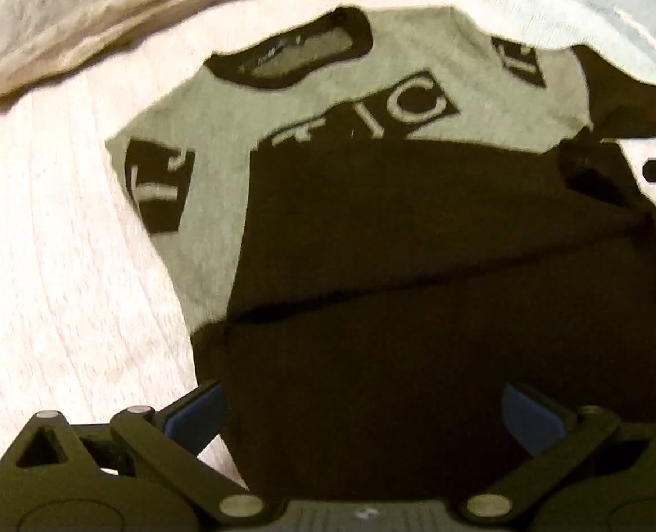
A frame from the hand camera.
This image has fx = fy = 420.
depth of the surface at <63, 244> - 26.9 cm
nearer to lens (the surface at <425, 173> / the surface at <638, 479>) - the surface at <638, 479>
shirt pixel - <378, 241>
